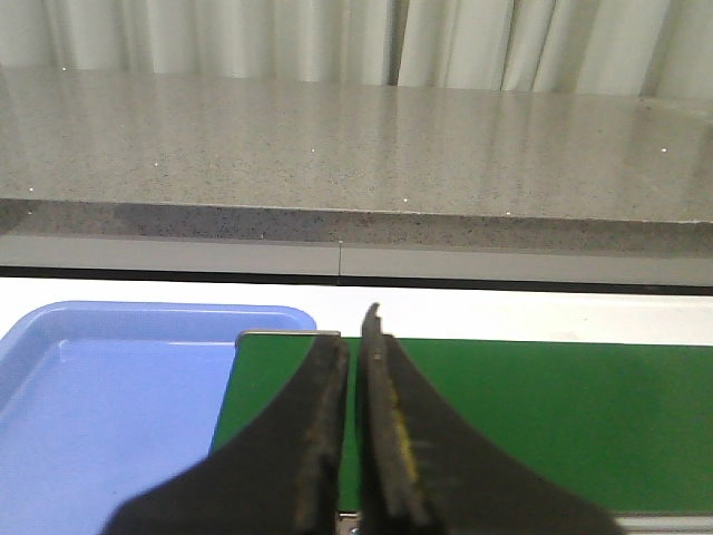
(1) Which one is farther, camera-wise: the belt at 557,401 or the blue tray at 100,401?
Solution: the blue tray
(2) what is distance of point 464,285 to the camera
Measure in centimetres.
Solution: approximately 62 centimetres
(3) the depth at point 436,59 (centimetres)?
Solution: approximately 108 centimetres
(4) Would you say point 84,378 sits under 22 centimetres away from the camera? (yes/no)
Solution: no
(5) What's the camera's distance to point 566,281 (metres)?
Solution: approximately 0.62 metres
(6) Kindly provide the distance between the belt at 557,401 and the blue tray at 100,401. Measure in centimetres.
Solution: approximately 35 centimetres
